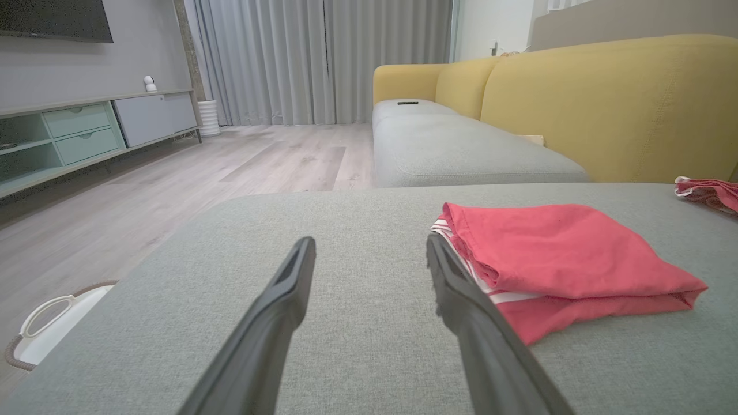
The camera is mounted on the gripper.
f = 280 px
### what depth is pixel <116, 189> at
About 1638 mm from the camera.

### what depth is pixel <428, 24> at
About 3334 mm from the camera.

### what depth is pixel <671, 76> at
About 596 mm from the camera.

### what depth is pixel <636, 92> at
About 664 mm from the camera.

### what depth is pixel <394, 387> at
About 203 mm from the camera.

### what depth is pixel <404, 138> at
About 1051 mm from the camera.

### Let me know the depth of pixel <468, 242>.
293 mm.

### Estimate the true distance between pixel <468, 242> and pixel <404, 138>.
Roughly 827 mm.

